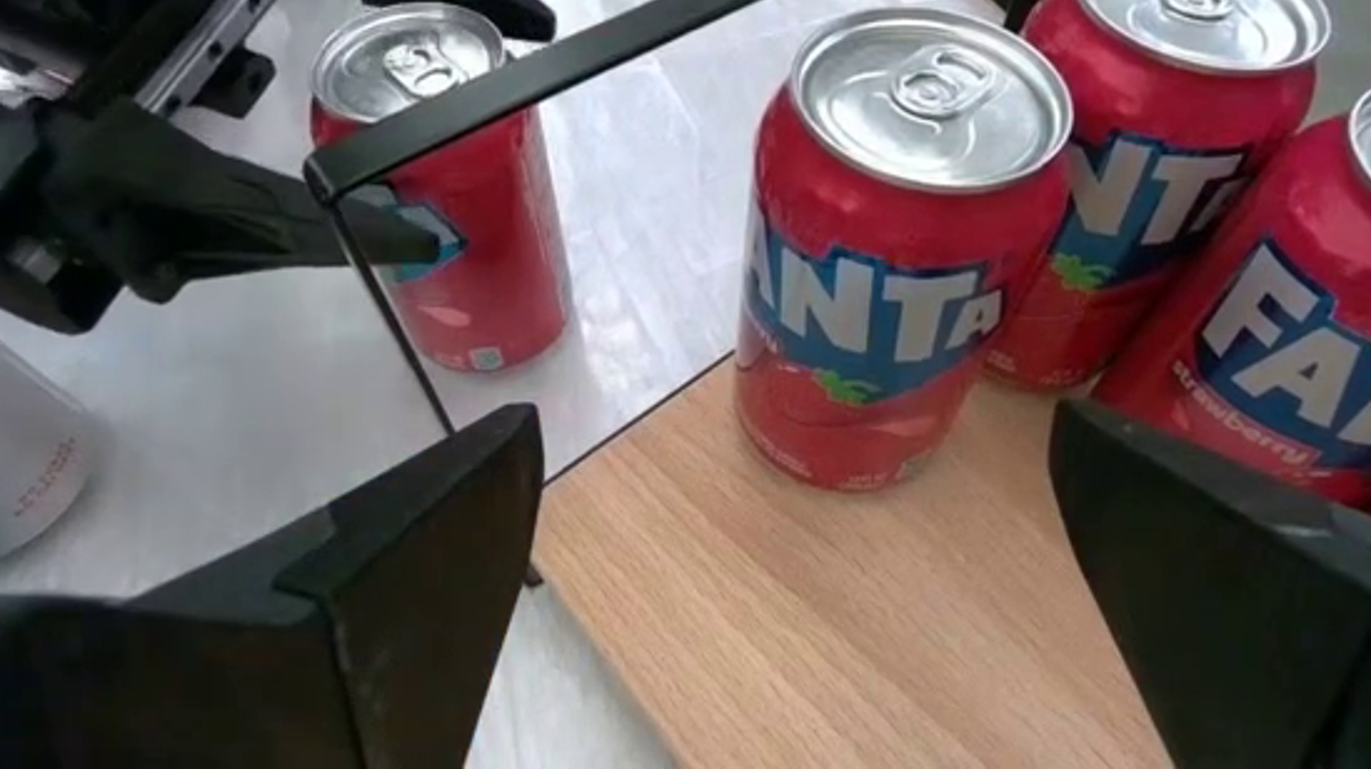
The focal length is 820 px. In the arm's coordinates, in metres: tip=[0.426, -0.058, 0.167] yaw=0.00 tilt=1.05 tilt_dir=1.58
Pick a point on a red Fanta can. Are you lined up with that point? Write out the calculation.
Red Fanta can: at (907, 203)
Where the gripper would land, going straight down: (758, 706)
Offset right in the picture ≈ 0.024 m
Offset up in the picture ≈ 0.056 m
Picture right, in the arm's axes = (cos(yaw), sin(yaw)) = (cos(0.00), sin(0.00)) = (1.000, 0.000)
Picture up, in the arm's axes = (-sin(yaw), cos(yaw)) = (0.000, 1.000)
Move = offset right × picture right + offset up × picture up = 0.024 × (1.000, 0.000) + 0.056 × (0.000, 1.000) = (0.024, 0.056) m
New position = tip + move = (0.426, -0.058) + (0.024, 0.056) = (0.450, -0.002) m
Distance to move = √(0.024² + 0.056²) = 0.061 m
Lined up (within 0.02 m)? 0.061 ≥ 0.02, so no
